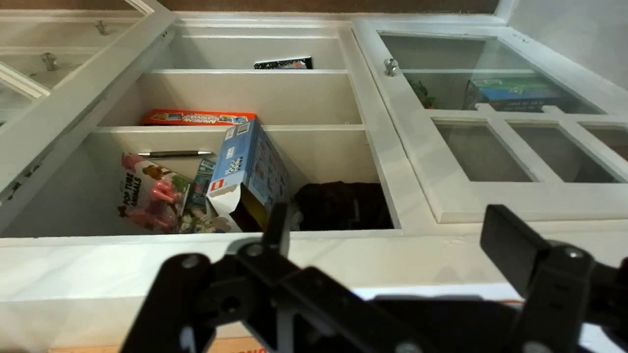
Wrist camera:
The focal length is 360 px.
**Question:** Relative to the camera, is the flat red-orange box located at (196,118) nearer than the blue cardboard box located at (250,167)?
**Answer:** No

**Question:** How far into the scene is pixel (428,97), counting from the camera in inches?
**Answer:** 35.9 in from the camera.

**Question:** Which of the white shelf located at (324,152) and pixel (516,239) is the camera farther from?
**Answer:** Probably the white shelf located at (324,152).

**Question:** I want to know how far pixel (124,181) is from the camera. (Unit: inches)
**Answer:** Its depth is about 28.0 in.

**Question:** Identify whichever of pixel (217,46) and pixel (396,232) lies farther from the camera.
**Answer:** Pixel (217,46), by depth.

**Question:** What is the distance between the blue cardboard box located at (250,167) and the white shelf located at (324,152), measured point to point in inches?
**Answer:** About 7.9 in.

**Question:** is pixel (45,260) closer than 20 in to the camera
**Answer:** Yes

**Question:** I want to know how far pixel (124,181) is from the flat red-orange box located at (196,118). (Unit: inches)
**Answer:** Best guess: 10.1 in.

